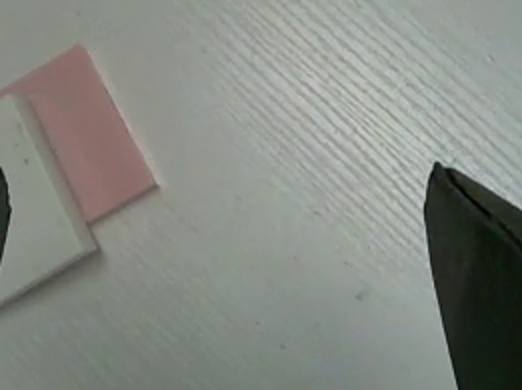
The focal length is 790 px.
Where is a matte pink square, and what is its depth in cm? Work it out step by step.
Position in the image: (109, 175)
Endpoints: (32, 70), (112, 211)
Size in pixels = sqrt((112 - 32)^2 + (211 - 70)^2) = 162 px
True size ≈ 7.5 cm
Distance from the camera = focal length * true size / size in pixels = 790 * 7.5 / 162 = 36.6 cm
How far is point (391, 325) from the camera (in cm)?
32.2
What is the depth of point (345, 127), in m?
0.34
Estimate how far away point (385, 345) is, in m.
0.32
